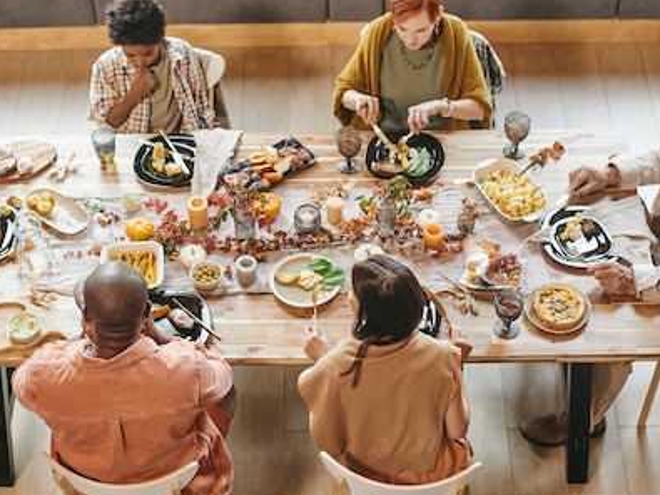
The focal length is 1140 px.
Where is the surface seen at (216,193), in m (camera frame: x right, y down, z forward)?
(-0.38, -0.18, 3.76)

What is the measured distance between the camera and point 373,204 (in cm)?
370

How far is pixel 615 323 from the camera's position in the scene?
3364 millimetres

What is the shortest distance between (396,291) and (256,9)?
302cm

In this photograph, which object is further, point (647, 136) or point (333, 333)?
point (647, 136)

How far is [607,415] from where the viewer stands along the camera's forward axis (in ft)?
13.3

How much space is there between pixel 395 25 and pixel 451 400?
4.88 ft

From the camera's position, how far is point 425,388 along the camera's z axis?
2.94m

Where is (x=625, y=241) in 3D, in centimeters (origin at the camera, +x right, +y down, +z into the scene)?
(93, -2, 361)

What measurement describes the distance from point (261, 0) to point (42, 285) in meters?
2.42

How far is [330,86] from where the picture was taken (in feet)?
17.8

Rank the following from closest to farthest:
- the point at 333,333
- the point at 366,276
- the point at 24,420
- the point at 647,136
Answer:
1. the point at 366,276
2. the point at 333,333
3. the point at 24,420
4. the point at 647,136

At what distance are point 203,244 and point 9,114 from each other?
2140 mm

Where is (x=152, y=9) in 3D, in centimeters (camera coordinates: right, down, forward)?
(-61, -82, 391)

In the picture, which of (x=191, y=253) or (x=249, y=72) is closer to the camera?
(x=191, y=253)

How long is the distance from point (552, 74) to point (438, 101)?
5.13 ft

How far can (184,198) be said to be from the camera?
377cm

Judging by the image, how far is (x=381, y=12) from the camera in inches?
216

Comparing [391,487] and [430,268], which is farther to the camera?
[430,268]

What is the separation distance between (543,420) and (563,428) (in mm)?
73

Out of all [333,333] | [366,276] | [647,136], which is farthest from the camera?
[647,136]

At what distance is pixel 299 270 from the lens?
3526 mm

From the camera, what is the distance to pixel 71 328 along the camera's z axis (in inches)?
133
